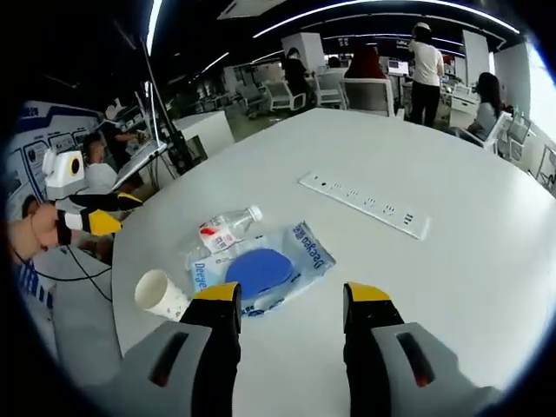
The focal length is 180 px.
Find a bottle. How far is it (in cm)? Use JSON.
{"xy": [221, 232], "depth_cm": 28.6}
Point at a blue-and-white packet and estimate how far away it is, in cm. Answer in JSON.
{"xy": [296, 242], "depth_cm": 28.3}
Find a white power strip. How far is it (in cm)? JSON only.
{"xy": [396, 215], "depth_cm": 29.4}
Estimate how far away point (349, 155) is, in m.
0.479
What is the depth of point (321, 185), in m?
0.404
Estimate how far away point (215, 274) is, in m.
0.267
